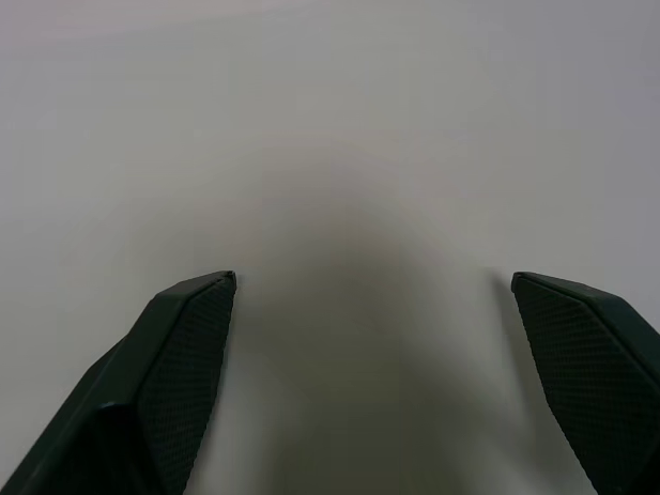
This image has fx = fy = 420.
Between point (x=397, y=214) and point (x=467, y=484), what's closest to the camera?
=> point (x=467, y=484)
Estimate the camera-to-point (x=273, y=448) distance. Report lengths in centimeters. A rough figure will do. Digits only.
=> 8
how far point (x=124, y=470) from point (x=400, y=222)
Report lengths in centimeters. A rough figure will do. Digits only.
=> 9
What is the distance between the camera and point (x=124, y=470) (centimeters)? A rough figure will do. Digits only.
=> 6
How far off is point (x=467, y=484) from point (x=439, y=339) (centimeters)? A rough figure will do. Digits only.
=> 3
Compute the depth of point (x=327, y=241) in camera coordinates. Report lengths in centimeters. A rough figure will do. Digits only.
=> 11
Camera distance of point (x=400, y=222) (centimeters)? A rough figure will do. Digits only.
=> 12
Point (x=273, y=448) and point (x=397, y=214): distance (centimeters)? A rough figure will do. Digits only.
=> 7
